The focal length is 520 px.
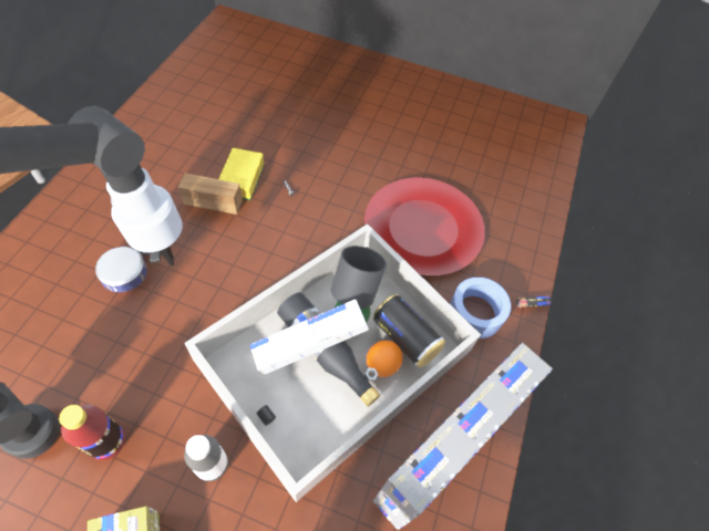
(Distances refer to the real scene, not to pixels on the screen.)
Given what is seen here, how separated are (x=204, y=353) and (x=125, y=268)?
230 millimetres

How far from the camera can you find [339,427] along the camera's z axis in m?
0.87

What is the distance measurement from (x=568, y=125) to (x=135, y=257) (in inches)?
41.96

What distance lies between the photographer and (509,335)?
98.5 cm

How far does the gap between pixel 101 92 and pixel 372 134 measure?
5.592 feet

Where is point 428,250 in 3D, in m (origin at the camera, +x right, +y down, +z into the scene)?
(0.152, -0.031, 1.071)

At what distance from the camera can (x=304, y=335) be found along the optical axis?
850mm

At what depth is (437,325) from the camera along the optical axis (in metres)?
0.98

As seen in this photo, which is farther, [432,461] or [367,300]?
[367,300]

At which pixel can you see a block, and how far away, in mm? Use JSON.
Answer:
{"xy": [211, 194], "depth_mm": 1049}

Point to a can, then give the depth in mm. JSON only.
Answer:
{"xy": [408, 330], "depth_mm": 881}

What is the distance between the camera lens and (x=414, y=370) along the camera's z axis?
932mm

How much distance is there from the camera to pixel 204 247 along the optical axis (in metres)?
1.04

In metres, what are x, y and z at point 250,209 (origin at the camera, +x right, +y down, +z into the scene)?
(-0.220, -0.119, 1.101)

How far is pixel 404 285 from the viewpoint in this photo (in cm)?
100.1

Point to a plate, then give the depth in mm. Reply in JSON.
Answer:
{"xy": [428, 225], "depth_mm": 1106}

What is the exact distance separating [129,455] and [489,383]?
22.58 inches

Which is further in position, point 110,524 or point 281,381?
point 281,381

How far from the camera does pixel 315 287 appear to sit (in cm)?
100.8

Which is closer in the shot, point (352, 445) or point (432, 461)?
point (432, 461)
